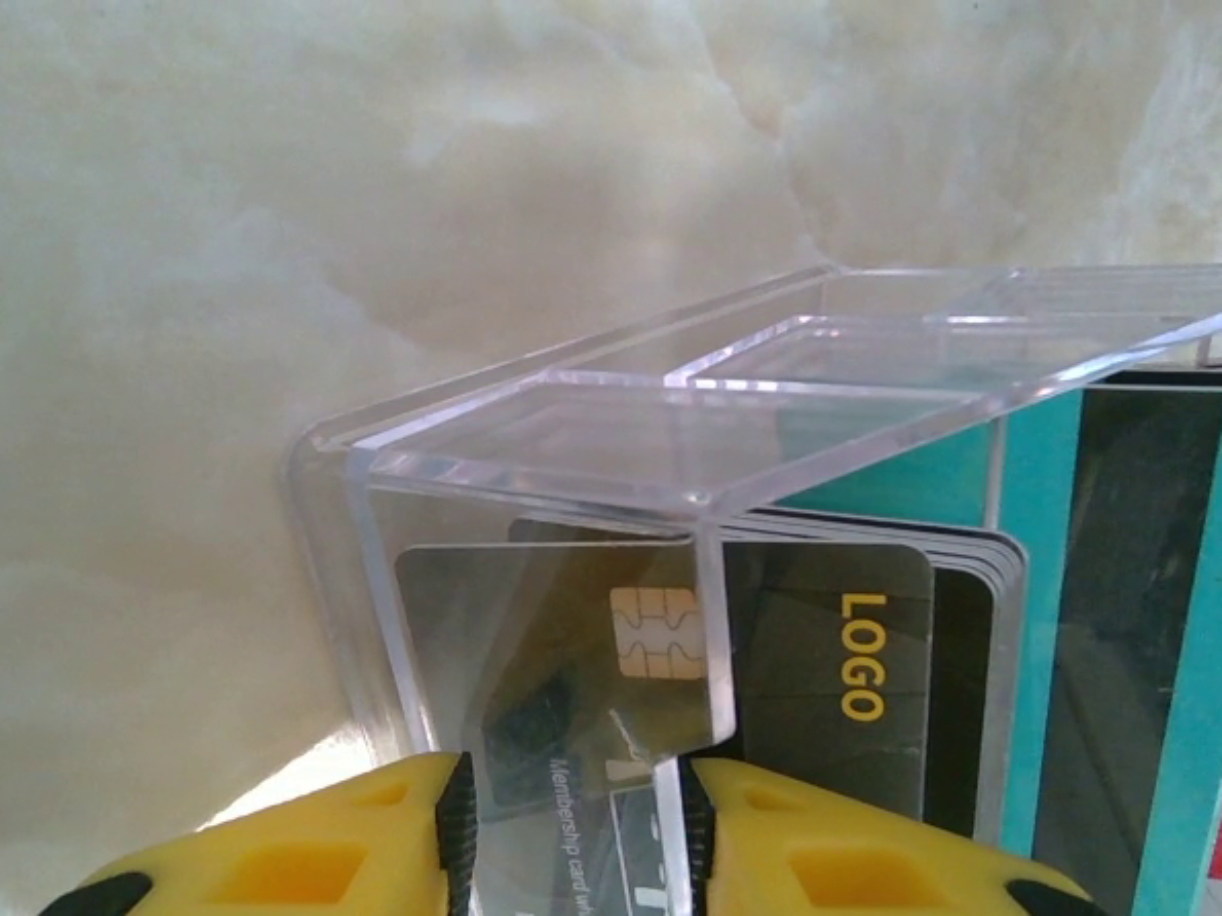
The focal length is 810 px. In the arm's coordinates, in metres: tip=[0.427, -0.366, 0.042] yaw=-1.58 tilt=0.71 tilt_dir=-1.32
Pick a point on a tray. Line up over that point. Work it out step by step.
Tray: pixel (545, 411)
Spot straight below the gripper: (576, 794)
Offset right in the picture: about 0.011 m (measured in the arm's xy plane; from this camera angle, the point appears left of the landing spot)
Offset up in the picture: about 0.041 m
Picture right, in the arm's axes = (cos(yaw), sin(yaw)) = (cos(-1.58), sin(-1.58)) = (-0.009, -1.000)
Picture up, in the arm's axes = (-sin(yaw), cos(yaw)) = (1.000, -0.009)
Move = offset right * picture right + offset up * picture up = 0.011 * (-0.009, -1.000) + 0.041 * (1.000, -0.009) = (0.041, -0.011) m
Goal = tip + move = (0.427, -0.366) + (0.041, -0.011) = (0.468, -0.377) m
Length of the move = sqrt(0.041^2 + (-0.011)^2) = 0.042 m
Lined up to begin with (within 0.02 m)? 0.042 >= 0.02, so no
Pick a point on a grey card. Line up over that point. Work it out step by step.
Grey card: pixel (828, 656)
Spot straight below the gripper: (576, 794)
Offset right in the picture: about 0.015 m
Offset up in the picture: about 0.021 m
Picture right, in the arm's axes = (cos(yaw), sin(yaw)) = (cos(-1.58), sin(-1.58)) = (-0.009, -1.000)
Picture up, in the arm's axes = (-sin(yaw), cos(yaw)) = (1.000, -0.009)
Move = offset right * picture right + offset up * picture up = 0.015 * (-0.009, -1.000) + 0.021 * (1.000, -0.009) = (0.021, -0.015) m
Goal = tip + move = (0.427, -0.366) + (0.021, -0.015) = (0.448, -0.381) m
Length of the move = sqrt(0.021^2 + (-0.015)^2) = 0.026 m
Lined up to begin with (within 0.02 m)? 0.026 >= 0.02, so no
